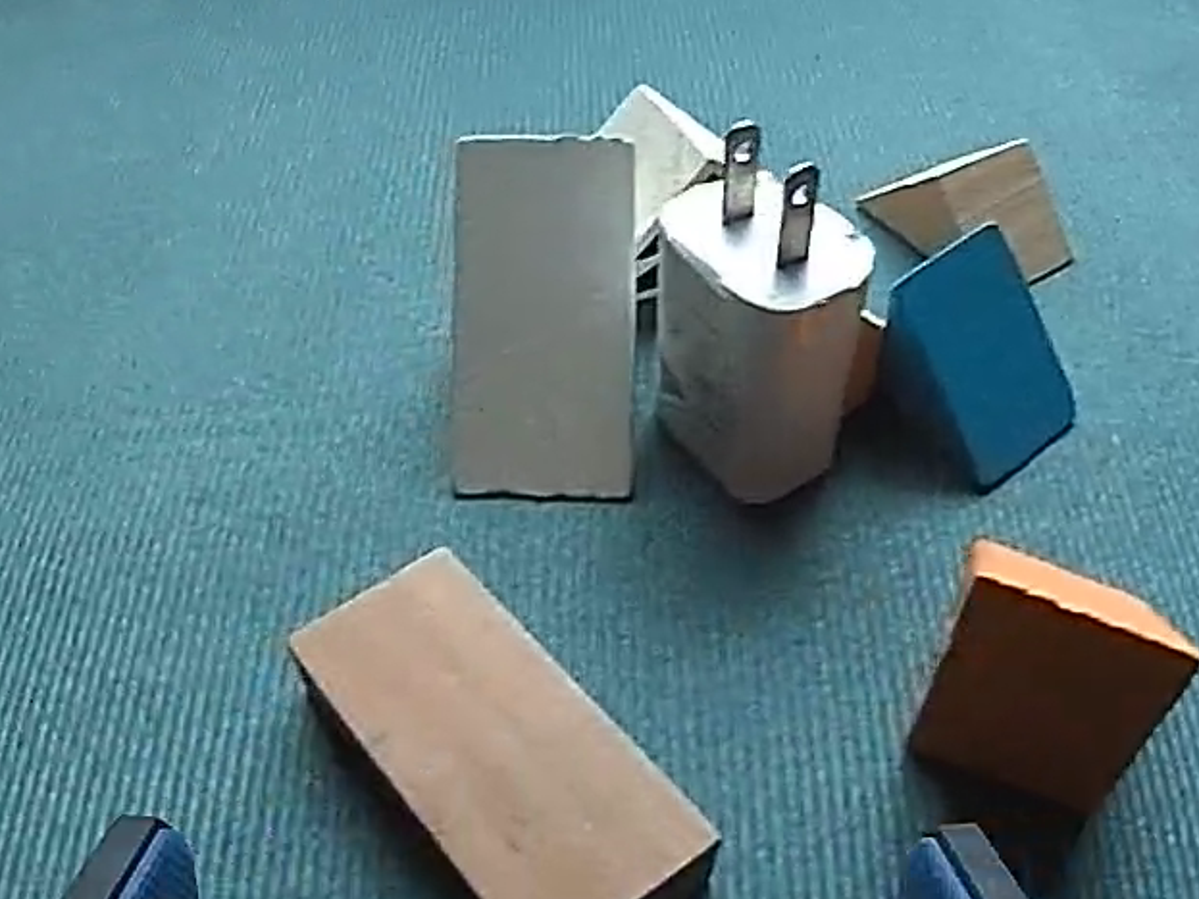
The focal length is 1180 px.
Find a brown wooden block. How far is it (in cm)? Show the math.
Position in the image: (574, 844)
Opposite edges: (420, 821), (581, 692)
Span in the image = √((581 - 420)² + (821 - 692)²) = 206 px
Actual span ≈ 2.7 cm
Distance from the camera = focal length × actual span / span in the image = 1180 × 2.7 / 206 = 15.5 cm
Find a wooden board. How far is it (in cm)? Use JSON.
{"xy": [926, 208], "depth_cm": 22.3}
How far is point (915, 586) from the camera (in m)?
0.180
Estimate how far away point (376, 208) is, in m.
0.248
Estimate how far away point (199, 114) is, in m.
0.280
